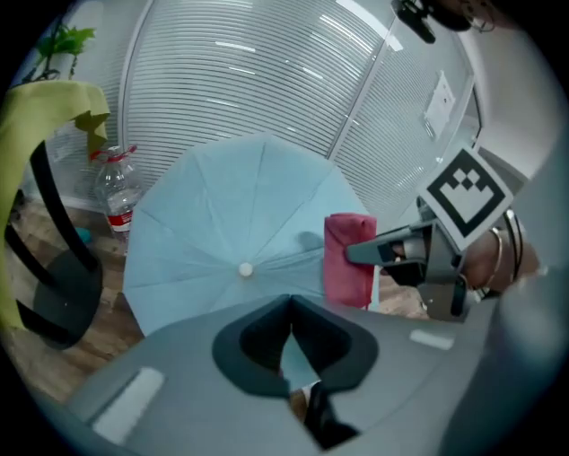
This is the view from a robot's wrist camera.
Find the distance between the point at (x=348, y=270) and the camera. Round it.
About 19 cm.

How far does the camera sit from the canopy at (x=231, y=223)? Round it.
About 23 cm.

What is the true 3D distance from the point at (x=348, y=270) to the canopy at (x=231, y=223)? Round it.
About 21 cm.

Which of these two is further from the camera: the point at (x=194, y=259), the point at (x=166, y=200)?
The point at (x=166, y=200).

